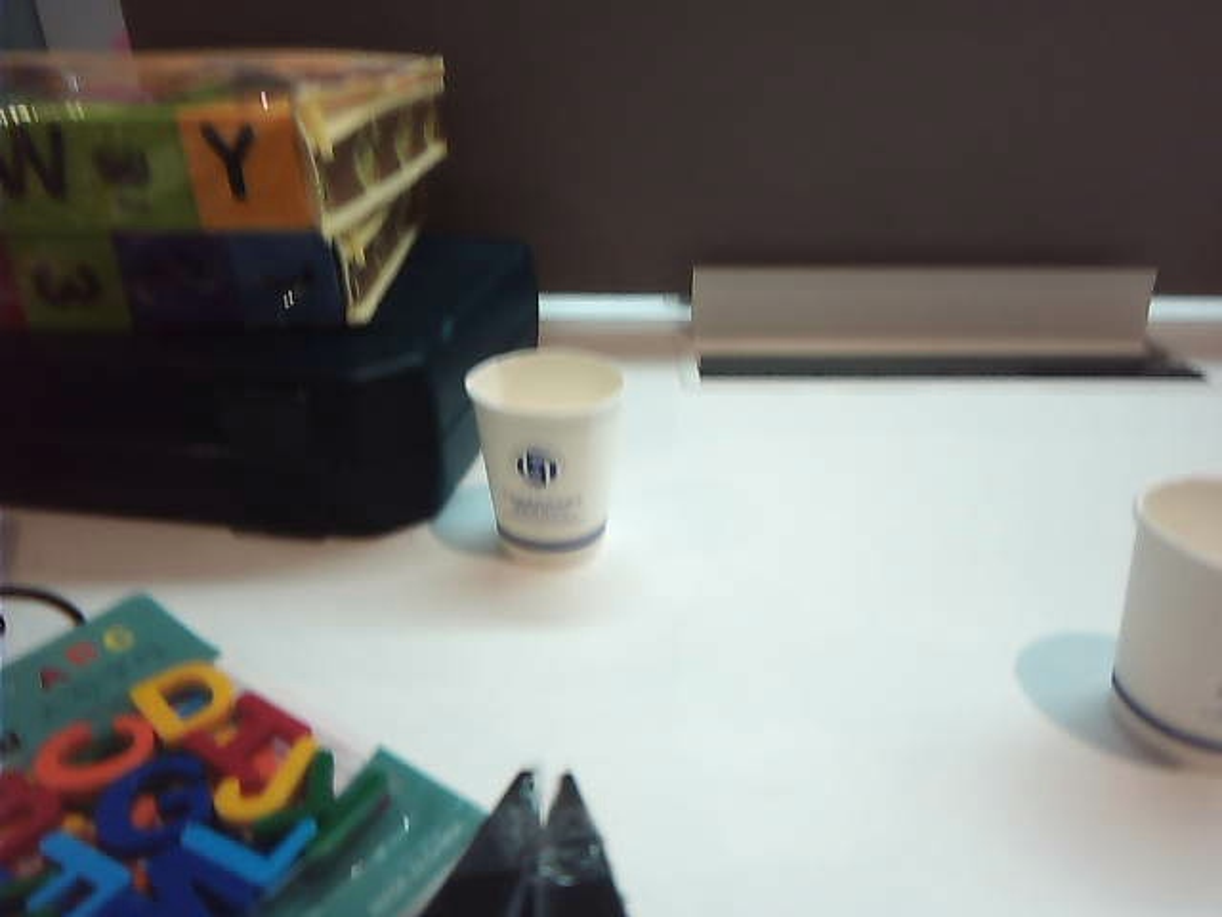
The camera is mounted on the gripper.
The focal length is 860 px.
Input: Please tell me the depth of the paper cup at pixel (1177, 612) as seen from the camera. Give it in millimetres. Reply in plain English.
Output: The camera is 290 mm from the paper cup at pixel (1177, 612).
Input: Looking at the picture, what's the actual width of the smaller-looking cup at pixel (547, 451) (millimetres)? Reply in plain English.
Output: 59 mm
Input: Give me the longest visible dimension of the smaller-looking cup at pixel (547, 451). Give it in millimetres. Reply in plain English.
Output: 96 mm.
